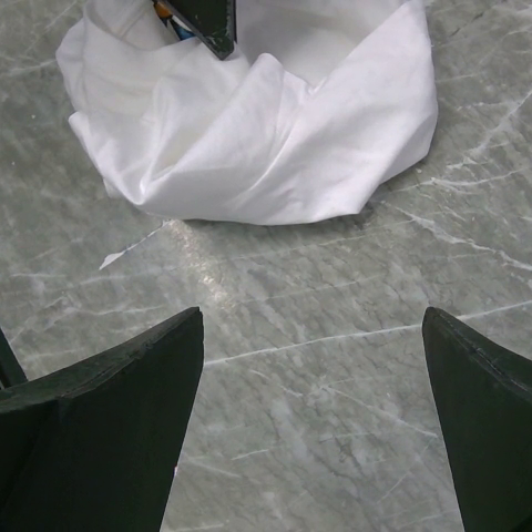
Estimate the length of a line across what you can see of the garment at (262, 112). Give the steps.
Real span: about 23.5 cm
Edge pixels: (74, 112), (437, 112)
Apparent span = 437 - 74 = 363 px
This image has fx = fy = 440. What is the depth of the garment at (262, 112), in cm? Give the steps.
Depth = focal length * real span / apparent span = 440 * 23.5 / 363 = 28.5 cm
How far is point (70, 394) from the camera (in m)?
0.077
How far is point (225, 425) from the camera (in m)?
0.342
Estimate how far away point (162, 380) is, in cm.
11.1
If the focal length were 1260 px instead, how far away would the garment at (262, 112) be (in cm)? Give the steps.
Depth = focal length * real span / apparent span = 1260 * 23.5 / 363 = 81.6 cm
